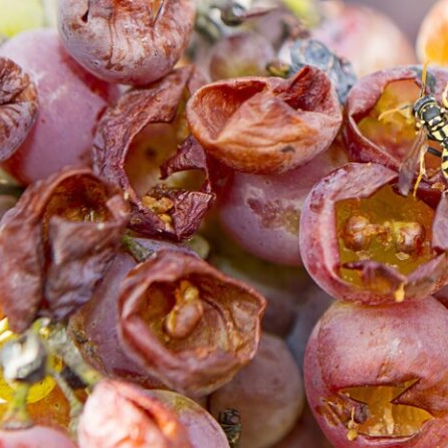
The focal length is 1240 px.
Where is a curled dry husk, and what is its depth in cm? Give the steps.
Location: (181, 160)
Endpoints: (141, 89), (171, 238)
Size in pixels = sqrt((171 - 141)^2 + (238 - 89)^2) = 152 px
Actual size: about 1.8 cm
Depth = focal length * actual size / size in pixels = 1240 * 1.8 / 152 = 14.7 cm
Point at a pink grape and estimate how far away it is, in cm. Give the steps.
Location: (55, 107)
Endpoints: (53, 31), (57, 170)
Size in pixels = sqrt((57 - 53)^2 + (170 - 31)^2) = 139 px
Actual size: about 1.8 cm
Depth = focal length * actual size / size in pixels = 1240 * 1.8 / 139 = 16.1 cm
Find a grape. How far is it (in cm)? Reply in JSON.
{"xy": [377, 237], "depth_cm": 14.6}
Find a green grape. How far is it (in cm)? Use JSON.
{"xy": [8, 388], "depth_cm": 14.5}
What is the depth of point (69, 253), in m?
0.133
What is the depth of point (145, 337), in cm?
13.0
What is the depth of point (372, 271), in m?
0.135
